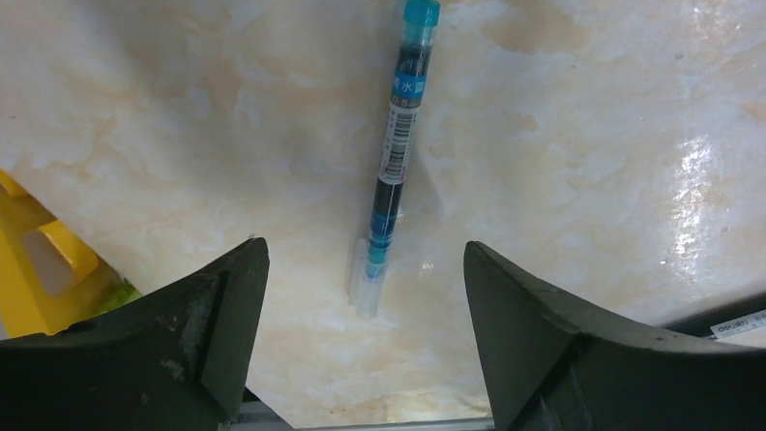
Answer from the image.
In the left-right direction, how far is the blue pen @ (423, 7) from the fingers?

About 0.016 m right.

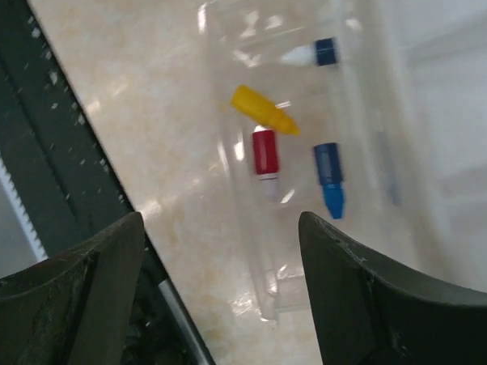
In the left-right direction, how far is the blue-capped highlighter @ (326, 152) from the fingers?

About 0.078 m right.

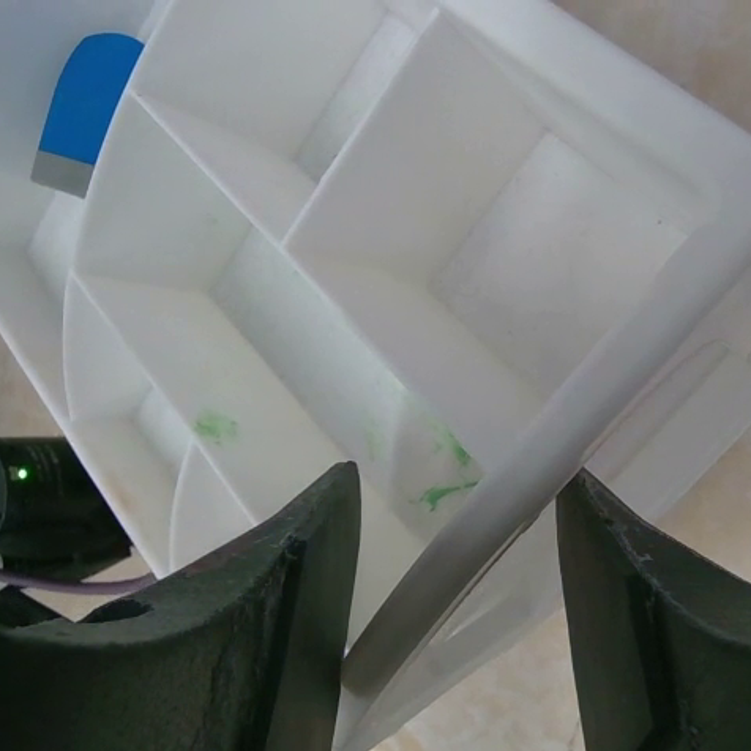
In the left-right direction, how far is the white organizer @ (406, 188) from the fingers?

About 0.018 m left.

